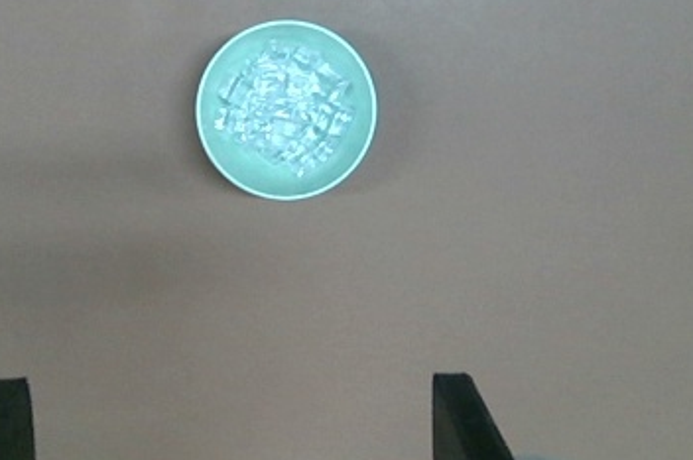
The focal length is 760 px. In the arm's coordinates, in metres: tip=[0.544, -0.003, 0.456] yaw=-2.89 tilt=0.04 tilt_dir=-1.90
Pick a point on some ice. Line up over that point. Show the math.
Ice: pixel (284, 111)
Where the gripper would land: (250, 150)
Error right in the picture ≈ 0.027 m
Error up in the picture ≈ 0.030 m
Picture right, in the arm's axes = (cos(yaw), sin(yaw)) = (cos(-2.89), sin(-2.89)) = (-0.969, -0.249)
Picture up, in the arm's axes = (-sin(yaw), cos(yaw)) = (0.249, -0.969)
Move = error right · picture right + error up · picture up = 0.027 · (-0.969, -0.249) + 0.030 · (0.249, -0.969) = (-0.019, -0.036) m
Target = tip + move = (0.544, -0.003) + (-0.019, -0.036) = (0.525, -0.039) m
Distance to move = √((-0.019)² + (-0.036)²) = 0.041 m
Lined up before the move (within 0.02 m)? 0.041 ≥ 0.02, so no
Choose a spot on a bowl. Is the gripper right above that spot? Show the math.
Bowl: pixel (270, 179)
Where the gripper would land: (250, 150)
Error right in the picture ≈ 0.016 m
Error up in the picture ≈ -0.023 m
Picture right, in the arm's axes = (cos(yaw), sin(yaw)) = (cos(-2.89), sin(-2.89)) = (-0.969, -0.249)
Picture up, in the arm's axes = (-sin(yaw), cos(yaw)) = (0.249, -0.969)
Move = error right · picture right + error up · picture up = 0.016 · (-0.969, -0.249) + (-0.023) · (0.249, -0.969) = (-0.021, 0.018) m
Target = tip + move = (0.544, -0.003) + (-0.021, 0.018) = (0.523, 0.015) m
Distance to move = √((-0.021)² + 0.018²) = 0.028 m
Lined up (within 0.02 m)? 0.028 ≥ 0.02, so no
